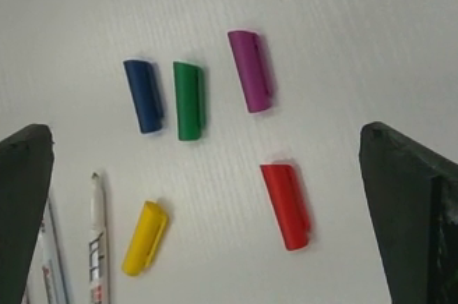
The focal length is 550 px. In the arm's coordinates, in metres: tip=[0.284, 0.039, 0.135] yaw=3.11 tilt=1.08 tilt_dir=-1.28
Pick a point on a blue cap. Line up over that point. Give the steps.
Blue cap: at (138, 70)
Going straight down, the gripper lands at: (340, 131)
Error right in the picture ~ -0.107 m
Error up in the picture ~ 0.034 m
Picture right, in the arm's axes = (cos(yaw), sin(yaw)) = (cos(3.11), sin(3.11)) = (-1.000, 0.032)
Picture up, in the arm's axes = (-sin(yaw), cos(yaw)) = (-0.032, -1.000)
Move = error right * picture right + error up * picture up = -0.107 * (-1.000, 0.032) + 0.034 * (-0.032, -1.000) = (0.106, -0.037) m
Target = tip + move = (0.284, 0.039) + (0.106, -0.037) = (0.390, 0.002) m
Distance to move = sqrt(0.106**2 + (-0.037)**2) = 0.112 m
Lined up already (within 0.02 m)? 0.112 >= 0.02, so no
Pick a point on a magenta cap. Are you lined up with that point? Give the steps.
Magenta cap: at (245, 42)
Going straight down, the gripper lands at: (340, 131)
Error right in the picture ~ -0.042 m
Error up in the picture ~ 0.044 m
Picture right, in the arm's axes = (cos(yaw), sin(yaw)) = (cos(3.11), sin(3.11)) = (-1.000, 0.032)
Picture up, in the arm's axes = (-sin(yaw), cos(yaw)) = (-0.032, -1.000)
Move = error right * picture right + error up * picture up = -0.042 * (-1.000, 0.032) + 0.044 * (-0.032, -1.000) = (0.041, -0.045) m
Target = tip + move = (0.284, 0.039) + (0.041, -0.045) = (0.325, -0.006) m
Distance to move = sqrt(0.041**2 + (-0.045)**2) = 0.061 m
Lined up (within 0.02 m)? 0.061 >= 0.02, so no
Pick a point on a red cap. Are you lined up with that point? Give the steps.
Red cap: at (281, 180)
Going straight down, the gripper lands at: (340, 131)
Error right in the picture ~ -0.027 m
Error up in the picture ~ -0.023 m
Picture right, in the arm's axes = (cos(yaw), sin(yaw)) = (cos(3.11), sin(3.11)) = (-1.000, 0.032)
Picture up, in the arm's axes = (-sin(yaw), cos(yaw)) = (-0.032, -1.000)
Move = error right * picture right + error up * picture up = -0.027 * (-1.000, 0.032) + (-0.023) * (-0.032, -1.000) = (0.028, 0.022) m
Target = tip + move = (0.284, 0.039) + (0.028, 0.022) = (0.312, 0.061) m
Distance to move = sqrt(0.028**2 + 0.022**2) = 0.036 m
Lined up (within 0.02 m)? 0.036 >= 0.02, so no
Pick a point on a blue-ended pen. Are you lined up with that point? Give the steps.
Blue-ended pen: at (55, 282)
Going straight down, the gripper lands at: (340, 131)
Error right in the picture ~ -0.173 m
Error up in the picture ~ -0.090 m
Picture right, in the arm's axes = (cos(yaw), sin(yaw)) = (cos(3.11), sin(3.11)) = (-1.000, 0.032)
Picture up, in the arm's axes = (-sin(yaw), cos(yaw)) = (-0.032, -1.000)
Move = error right * picture right + error up * picture up = -0.173 * (-1.000, 0.032) + (-0.090) * (-0.032, -1.000) = (0.176, 0.084) m
Target = tip + move = (0.284, 0.039) + (0.176, 0.084) = (0.460, 0.123) m
Distance to move = sqrt(0.176**2 + 0.084**2) = 0.195 m
Lined up (within 0.02 m)? 0.195 >= 0.02, so no
